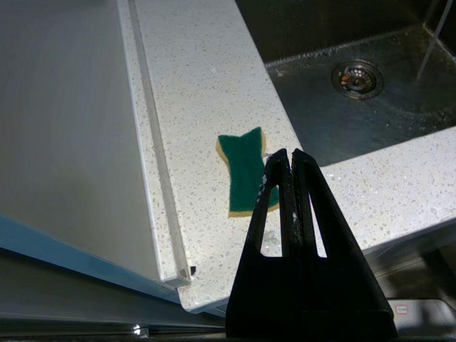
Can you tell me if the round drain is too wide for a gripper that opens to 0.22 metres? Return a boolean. false
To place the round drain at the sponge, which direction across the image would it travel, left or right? left
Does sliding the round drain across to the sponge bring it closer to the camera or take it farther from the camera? closer
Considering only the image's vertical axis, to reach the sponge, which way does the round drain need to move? down
